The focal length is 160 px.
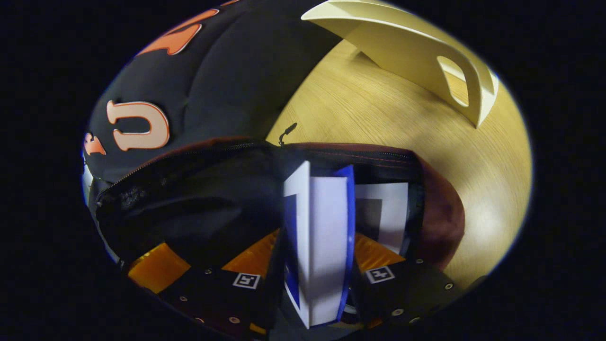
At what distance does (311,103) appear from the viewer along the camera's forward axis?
34.6 cm

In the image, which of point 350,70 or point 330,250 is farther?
point 350,70

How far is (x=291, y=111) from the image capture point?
16.77 inches

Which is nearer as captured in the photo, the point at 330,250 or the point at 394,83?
the point at 330,250

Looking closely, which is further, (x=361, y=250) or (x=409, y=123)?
(x=409, y=123)

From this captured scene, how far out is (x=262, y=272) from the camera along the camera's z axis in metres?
0.072

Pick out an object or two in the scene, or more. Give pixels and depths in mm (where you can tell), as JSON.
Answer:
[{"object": "bookshelf", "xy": [416, 52]}, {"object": "blue-and-white book", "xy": [324, 236], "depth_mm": 90}, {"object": "schoolbag", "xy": [441, 213]}]

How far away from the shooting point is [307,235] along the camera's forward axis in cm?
8.9

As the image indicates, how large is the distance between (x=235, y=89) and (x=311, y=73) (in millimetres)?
231

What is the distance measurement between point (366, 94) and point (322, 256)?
10.61 inches

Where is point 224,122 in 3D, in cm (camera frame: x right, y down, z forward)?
(-25.7, -19.1, 41.7)

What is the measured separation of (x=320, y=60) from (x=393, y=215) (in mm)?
479

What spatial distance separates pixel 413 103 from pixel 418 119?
1.15 inches

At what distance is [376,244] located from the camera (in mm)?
102

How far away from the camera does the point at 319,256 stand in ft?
0.284

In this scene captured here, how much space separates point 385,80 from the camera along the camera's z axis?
18.0 centimetres

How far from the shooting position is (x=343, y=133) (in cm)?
25.6

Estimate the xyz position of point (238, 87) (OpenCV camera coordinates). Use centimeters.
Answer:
(-18.1, -27.1, 32.4)
